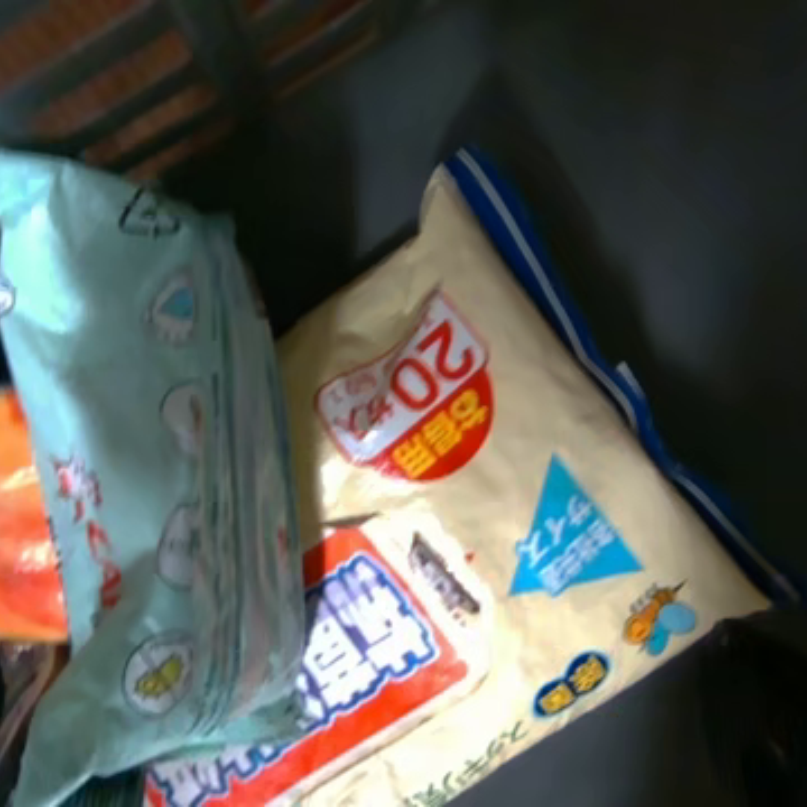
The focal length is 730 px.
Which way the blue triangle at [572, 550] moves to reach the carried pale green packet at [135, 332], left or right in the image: left.
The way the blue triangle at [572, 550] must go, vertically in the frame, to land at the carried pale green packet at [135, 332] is up.
